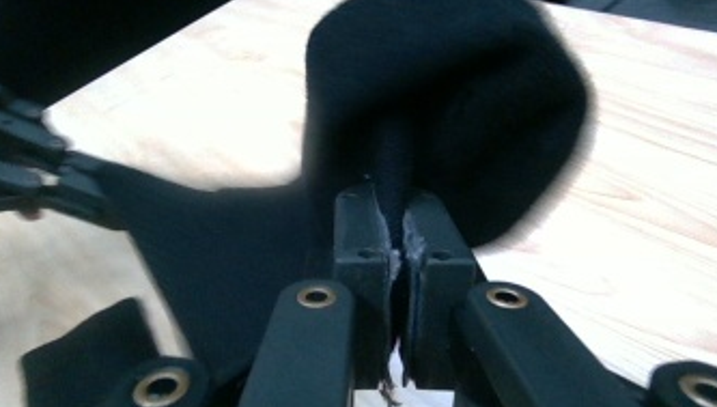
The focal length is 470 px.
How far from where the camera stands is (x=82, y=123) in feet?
1.461

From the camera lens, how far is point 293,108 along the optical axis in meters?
0.395

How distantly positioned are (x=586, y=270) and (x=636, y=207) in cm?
5.3

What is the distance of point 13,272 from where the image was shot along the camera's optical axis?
0.320m

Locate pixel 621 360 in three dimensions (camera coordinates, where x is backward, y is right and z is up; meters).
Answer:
(-0.212, 0.117, -0.070)

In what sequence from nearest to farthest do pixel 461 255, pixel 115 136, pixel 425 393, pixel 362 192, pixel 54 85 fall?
pixel 461 255, pixel 362 192, pixel 425 393, pixel 115 136, pixel 54 85

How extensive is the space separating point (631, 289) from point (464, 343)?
0.199 meters

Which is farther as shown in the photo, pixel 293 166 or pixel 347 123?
pixel 293 166

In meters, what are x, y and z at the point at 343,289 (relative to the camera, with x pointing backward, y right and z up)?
(-0.074, -0.002, -0.014)

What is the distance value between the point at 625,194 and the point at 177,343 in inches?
10.54

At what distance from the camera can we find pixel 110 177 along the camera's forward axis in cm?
22.5

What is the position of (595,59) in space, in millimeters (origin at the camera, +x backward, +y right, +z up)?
(-363, 180, 110)

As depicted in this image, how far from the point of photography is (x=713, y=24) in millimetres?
1295

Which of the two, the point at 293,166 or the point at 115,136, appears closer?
the point at 293,166

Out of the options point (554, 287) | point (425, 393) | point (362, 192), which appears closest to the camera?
point (362, 192)

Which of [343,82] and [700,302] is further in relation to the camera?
[700,302]

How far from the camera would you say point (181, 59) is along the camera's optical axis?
49.7 cm

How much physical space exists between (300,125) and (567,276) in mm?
226

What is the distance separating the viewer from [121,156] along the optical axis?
39.5 cm

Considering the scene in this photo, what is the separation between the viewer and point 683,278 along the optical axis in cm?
23.4

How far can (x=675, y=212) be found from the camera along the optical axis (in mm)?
260

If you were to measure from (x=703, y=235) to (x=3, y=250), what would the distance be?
1.492ft

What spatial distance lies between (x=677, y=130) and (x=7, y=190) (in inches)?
14.65
